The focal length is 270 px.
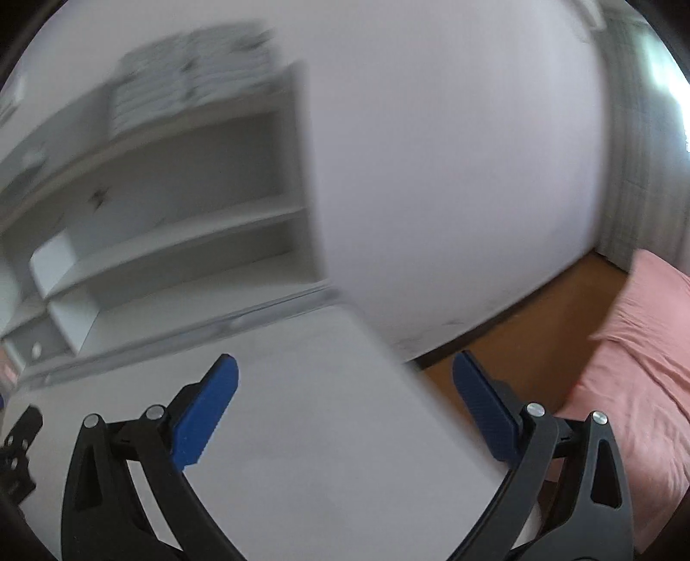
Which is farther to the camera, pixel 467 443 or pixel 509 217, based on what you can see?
pixel 509 217

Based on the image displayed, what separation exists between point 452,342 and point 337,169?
34.56 inches

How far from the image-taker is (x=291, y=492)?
16.6cm

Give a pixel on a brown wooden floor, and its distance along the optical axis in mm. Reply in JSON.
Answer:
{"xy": [518, 328], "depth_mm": 1181}

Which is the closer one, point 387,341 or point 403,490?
point 403,490

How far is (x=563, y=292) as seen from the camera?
54.13 inches

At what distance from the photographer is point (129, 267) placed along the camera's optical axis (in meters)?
0.327

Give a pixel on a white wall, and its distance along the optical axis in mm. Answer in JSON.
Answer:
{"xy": [452, 173], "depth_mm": 716}

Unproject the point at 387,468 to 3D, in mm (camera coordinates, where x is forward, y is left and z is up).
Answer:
(181, -34, -156)

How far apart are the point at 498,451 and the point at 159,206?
0.599 meters

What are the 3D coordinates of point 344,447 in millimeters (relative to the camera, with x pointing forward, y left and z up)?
(204, 2, -147)

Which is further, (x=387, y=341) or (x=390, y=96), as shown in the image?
(x=387, y=341)

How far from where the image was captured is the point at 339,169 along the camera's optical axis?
587 millimetres

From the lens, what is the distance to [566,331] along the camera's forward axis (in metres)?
1.075

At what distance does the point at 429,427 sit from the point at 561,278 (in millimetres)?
2040

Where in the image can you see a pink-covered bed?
(638, 367)

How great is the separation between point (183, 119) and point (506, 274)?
1.281m

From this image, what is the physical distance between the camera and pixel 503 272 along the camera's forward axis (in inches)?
41.57

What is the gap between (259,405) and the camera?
248mm

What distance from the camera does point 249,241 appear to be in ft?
1.781
